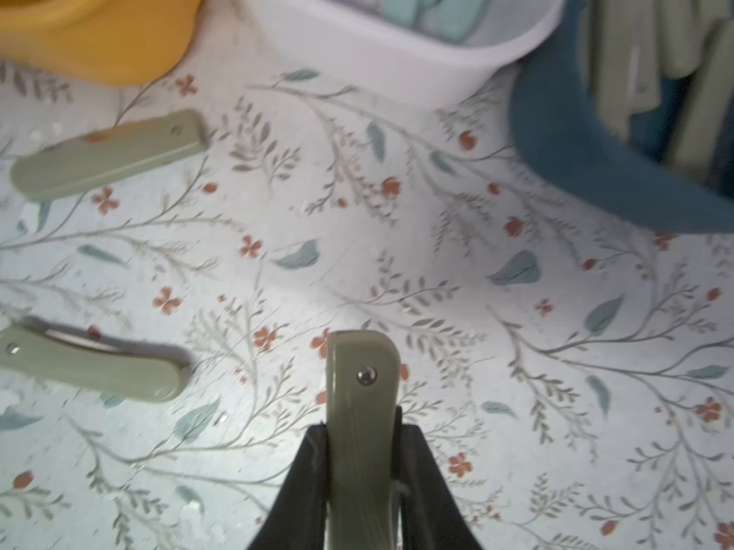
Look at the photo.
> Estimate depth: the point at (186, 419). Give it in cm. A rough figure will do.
~18 centimetres
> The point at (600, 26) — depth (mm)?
~168 millimetres
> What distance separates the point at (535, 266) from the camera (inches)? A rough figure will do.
~8 inches
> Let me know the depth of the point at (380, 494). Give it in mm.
~85 millimetres
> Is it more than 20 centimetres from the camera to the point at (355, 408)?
no
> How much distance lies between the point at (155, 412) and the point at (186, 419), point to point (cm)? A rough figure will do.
~2 centimetres
